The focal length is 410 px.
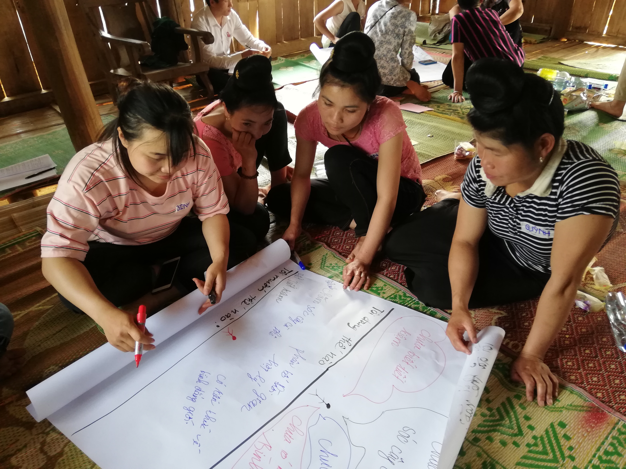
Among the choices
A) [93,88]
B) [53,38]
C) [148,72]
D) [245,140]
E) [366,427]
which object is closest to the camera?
[366,427]

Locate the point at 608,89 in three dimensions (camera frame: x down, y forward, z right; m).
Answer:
(-1.01, 2.88, 2.06)

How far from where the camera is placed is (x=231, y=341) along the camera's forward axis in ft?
3.18

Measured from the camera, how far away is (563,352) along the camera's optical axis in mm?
1000

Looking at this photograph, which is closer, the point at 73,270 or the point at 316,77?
the point at 73,270

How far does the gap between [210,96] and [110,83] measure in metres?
0.68

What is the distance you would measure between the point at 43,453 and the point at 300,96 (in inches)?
96.7

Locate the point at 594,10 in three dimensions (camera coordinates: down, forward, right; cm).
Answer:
(-228, 421, 287)

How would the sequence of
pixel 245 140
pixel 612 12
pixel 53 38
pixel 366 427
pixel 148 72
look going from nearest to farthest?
pixel 366 427 → pixel 245 140 → pixel 53 38 → pixel 148 72 → pixel 612 12

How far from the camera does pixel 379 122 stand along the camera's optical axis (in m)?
1.21

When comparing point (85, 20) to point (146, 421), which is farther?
point (85, 20)

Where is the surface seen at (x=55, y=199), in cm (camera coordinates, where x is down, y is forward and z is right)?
(-7, 87, -54)

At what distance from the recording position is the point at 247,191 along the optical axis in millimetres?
1334

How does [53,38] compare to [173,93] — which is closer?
[173,93]

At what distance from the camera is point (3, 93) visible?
289 centimetres

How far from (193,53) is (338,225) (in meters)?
2.05

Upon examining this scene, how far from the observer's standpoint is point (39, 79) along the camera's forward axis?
118 inches

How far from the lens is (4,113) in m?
2.86

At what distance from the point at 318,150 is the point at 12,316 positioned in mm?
1490

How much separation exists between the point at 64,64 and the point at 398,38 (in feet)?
6.35

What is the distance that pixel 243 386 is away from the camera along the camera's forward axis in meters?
0.87

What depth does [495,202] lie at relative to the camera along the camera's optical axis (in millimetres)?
954

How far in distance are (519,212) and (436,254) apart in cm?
26
